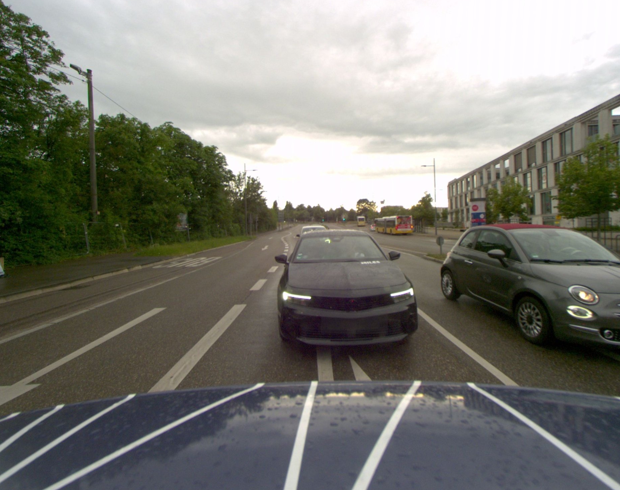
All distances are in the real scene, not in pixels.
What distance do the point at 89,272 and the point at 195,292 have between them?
22.6ft

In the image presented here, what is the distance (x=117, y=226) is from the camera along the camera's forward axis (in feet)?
68.1

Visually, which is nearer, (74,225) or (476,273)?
(476,273)

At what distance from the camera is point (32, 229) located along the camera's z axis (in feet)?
47.2

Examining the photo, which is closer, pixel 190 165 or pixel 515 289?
pixel 515 289

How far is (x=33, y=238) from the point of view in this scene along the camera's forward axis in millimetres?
14346

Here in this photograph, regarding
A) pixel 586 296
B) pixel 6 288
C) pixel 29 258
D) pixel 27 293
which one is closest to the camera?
pixel 586 296

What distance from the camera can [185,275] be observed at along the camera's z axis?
1181cm

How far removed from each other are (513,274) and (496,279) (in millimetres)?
346

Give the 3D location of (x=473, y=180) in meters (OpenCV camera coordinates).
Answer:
(41.20, -16.43, 74.97)

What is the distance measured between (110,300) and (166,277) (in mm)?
3649

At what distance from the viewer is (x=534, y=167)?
4811 centimetres

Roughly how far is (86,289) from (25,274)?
4.24 metres

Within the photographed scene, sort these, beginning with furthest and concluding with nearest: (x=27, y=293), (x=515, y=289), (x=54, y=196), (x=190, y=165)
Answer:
(x=190, y=165), (x=54, y=196), (x=27, y=293), (x=515, y=289)

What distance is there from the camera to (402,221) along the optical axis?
4573 cm

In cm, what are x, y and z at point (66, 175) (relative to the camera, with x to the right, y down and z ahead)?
(-1314, -379, 1653)

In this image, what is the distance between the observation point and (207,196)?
40709 mm

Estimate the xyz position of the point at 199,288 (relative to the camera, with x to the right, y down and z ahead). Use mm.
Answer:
(-3207, 1242, 9044)

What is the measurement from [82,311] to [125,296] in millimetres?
1430

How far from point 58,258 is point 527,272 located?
19139 millimetres

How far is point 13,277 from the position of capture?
37.3 ft

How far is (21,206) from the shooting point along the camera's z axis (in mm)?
14409

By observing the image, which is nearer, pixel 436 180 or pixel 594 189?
pixel 594 189
